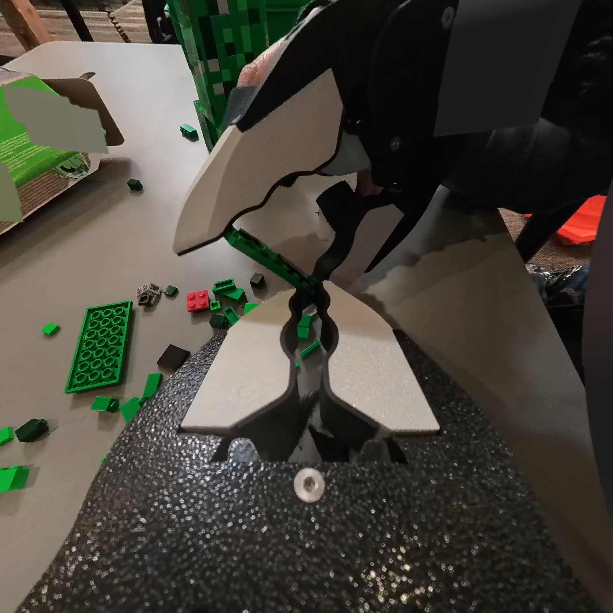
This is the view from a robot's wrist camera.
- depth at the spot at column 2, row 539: 0.13 m.
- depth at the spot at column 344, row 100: 0.10 m.
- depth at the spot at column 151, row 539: 0.04 m.
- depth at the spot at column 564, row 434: 0.16 m.
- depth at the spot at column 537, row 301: 0.21 m.
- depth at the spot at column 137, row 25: 2.73 m.
